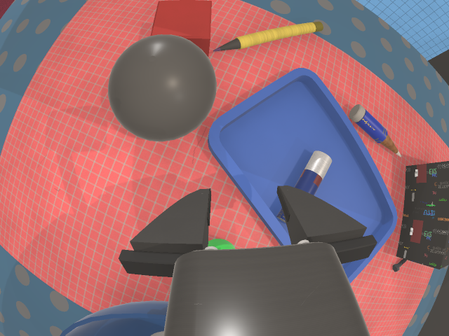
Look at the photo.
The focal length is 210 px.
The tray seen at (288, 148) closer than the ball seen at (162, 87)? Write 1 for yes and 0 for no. 0
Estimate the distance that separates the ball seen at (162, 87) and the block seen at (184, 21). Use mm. 76 millimeters.
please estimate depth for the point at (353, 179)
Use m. 0.185 meters.
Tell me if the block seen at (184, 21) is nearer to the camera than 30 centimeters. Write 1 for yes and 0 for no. 1
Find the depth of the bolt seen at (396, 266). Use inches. 7.2 inches.
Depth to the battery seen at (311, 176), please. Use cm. 16.1 centimeters.
